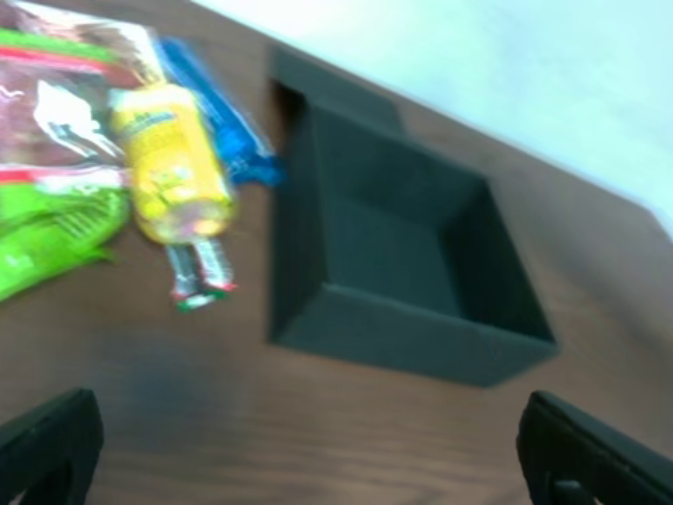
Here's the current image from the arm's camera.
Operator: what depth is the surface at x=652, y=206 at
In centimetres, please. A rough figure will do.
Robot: 104 cm
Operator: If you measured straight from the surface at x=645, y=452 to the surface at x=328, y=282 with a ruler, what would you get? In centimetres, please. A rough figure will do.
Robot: 19 cm
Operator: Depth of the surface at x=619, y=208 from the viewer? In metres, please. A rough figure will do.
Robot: 0.91 m
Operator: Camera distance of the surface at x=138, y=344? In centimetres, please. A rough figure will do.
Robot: 25 cm
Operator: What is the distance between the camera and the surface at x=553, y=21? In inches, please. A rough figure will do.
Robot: 26 in
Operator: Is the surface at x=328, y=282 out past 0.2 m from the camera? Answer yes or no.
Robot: yes
